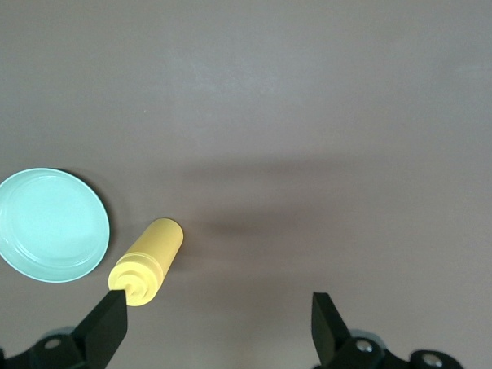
Is the yellow bottle at [138, 274] left or right of the robot hand?
left
How far forward of the tool tip is the yellow bottle at [138, 274], along the tool axis?
about 20.7 centimetres
